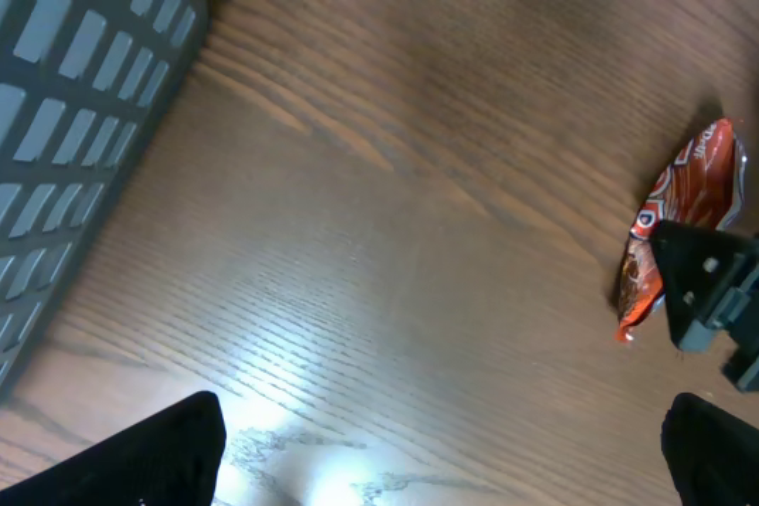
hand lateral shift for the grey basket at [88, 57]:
Left by 14 centimeters.
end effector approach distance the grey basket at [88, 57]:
13 centimeters.
